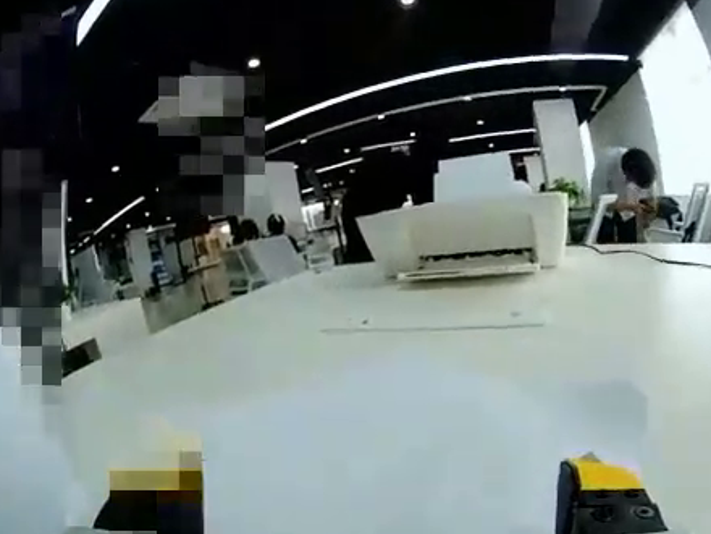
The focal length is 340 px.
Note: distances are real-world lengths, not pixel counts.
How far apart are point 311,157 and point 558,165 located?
4.209 meters

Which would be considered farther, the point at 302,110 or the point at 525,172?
the point at 525,172

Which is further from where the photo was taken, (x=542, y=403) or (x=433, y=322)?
(x=433, y=322)

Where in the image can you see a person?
[634,185]

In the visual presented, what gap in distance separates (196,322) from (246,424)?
52.7 centimetres

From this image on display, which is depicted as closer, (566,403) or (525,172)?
(566,403)

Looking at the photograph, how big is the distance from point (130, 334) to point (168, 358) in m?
1.675

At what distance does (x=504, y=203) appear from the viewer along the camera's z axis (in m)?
0.589

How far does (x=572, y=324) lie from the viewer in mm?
305

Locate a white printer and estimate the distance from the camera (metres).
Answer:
(467, 233), 0.660 metres

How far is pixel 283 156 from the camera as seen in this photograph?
5.789 metres

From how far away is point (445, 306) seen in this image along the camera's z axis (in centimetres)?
46.5

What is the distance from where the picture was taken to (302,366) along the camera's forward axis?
34.7 centimetres

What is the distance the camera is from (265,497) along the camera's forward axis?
0.508 ft

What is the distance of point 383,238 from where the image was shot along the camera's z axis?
721mm

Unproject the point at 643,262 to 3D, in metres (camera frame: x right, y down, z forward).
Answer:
(0.562, -0.030, 0.493)

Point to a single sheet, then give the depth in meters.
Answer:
[419, 444], 0.183 meters

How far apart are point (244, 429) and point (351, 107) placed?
18.159 ft

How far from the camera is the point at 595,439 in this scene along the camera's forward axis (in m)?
0.139

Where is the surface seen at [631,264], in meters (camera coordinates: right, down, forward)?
(0.523, -0.024, 0.497)
